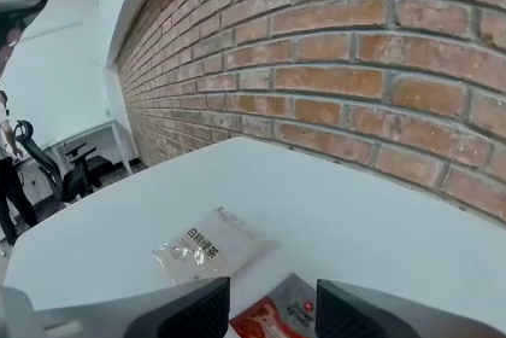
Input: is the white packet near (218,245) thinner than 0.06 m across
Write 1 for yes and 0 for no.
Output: 0
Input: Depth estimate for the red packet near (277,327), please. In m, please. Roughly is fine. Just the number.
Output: 0.12
